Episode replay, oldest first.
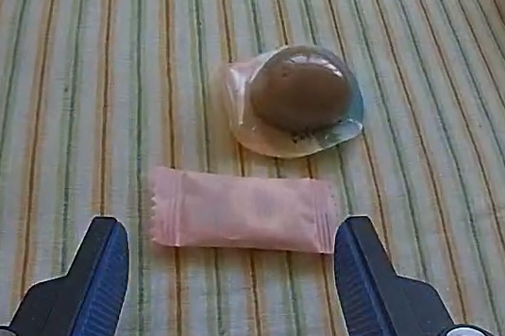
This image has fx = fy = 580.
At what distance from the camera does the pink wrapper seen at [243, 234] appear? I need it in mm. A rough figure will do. The depth is 140 millimeters.
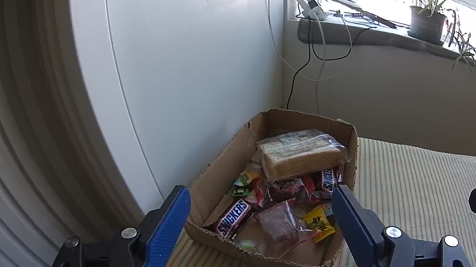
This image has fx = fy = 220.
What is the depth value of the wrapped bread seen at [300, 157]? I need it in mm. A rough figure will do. About 289 millimeters from the camera.
